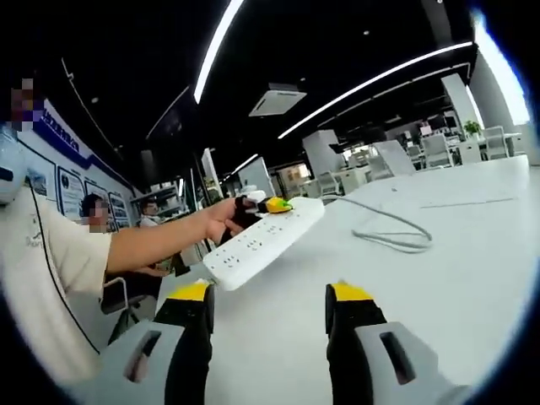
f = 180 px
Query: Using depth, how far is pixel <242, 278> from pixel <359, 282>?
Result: ~14.9 cm
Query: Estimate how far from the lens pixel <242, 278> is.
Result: ~20.2 cm
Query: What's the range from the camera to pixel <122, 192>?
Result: ~333.3 cm
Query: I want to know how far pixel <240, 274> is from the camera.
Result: ~20.2 cm
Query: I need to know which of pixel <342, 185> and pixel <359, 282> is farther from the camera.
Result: Pixel <342, 185>
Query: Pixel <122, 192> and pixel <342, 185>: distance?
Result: ~525.5 cm
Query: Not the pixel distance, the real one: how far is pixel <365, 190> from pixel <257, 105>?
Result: ~293.5 cm
